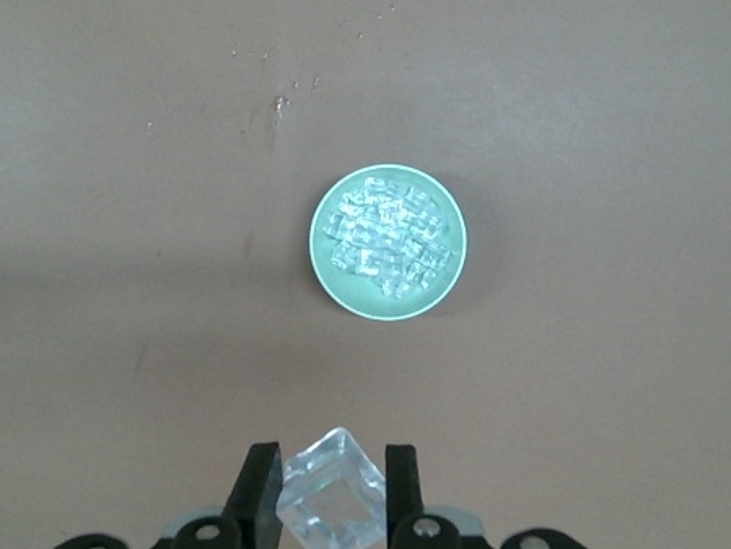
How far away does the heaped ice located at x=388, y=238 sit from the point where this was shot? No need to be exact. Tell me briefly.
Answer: About 57 centimeters from the camera.
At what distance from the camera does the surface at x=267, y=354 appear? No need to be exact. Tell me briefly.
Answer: Somewhere near 61 centimeters.
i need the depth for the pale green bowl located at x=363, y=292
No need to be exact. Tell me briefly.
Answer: It's 58 centimeters away.
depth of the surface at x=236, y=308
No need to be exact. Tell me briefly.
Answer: It's 61 centimeters away.
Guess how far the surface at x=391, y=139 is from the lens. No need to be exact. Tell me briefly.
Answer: The surface at x=391, y=139 sits about 58 centimeters away.
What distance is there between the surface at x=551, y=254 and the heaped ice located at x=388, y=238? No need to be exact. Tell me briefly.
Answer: Close to 15 centimeters.
